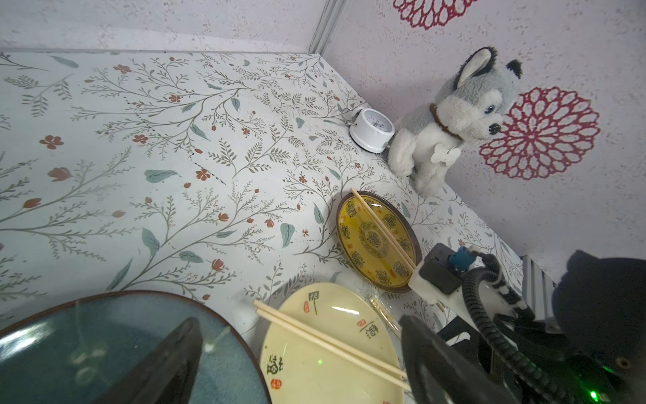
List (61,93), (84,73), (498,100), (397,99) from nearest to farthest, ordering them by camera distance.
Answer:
(61,93) → (84,73) → (498,100) → (397,99)

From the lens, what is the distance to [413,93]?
1.859 ft

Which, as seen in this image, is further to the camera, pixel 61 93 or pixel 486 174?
pixel 486 174

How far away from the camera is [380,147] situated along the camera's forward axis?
461 mm

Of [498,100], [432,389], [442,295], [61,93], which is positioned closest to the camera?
[432,389]

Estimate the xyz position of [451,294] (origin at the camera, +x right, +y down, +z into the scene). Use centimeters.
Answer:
(13.7, 8.5, 21.5)

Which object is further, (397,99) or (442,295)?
(397,99)

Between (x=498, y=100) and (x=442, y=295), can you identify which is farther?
(x=498, y=100)

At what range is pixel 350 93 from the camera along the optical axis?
0.588 m

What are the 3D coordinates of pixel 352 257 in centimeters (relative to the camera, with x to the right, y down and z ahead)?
(5.9, 7.1, 29.9)

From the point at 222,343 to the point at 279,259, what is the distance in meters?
0.099

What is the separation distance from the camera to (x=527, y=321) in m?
0.207

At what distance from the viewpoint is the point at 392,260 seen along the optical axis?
1.094ft

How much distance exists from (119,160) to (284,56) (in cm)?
43.7

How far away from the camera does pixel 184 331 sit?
0.084 meters

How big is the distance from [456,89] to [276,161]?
1.009ft

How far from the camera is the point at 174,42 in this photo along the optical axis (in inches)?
15.95

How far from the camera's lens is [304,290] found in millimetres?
236

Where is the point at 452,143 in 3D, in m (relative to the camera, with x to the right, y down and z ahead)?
(0.265, -0.096, 0.412)

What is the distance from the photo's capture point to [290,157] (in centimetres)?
36.3

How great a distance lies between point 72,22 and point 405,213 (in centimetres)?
56.0

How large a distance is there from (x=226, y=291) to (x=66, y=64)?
0.336 metres

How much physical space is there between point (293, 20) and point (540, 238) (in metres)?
0.752
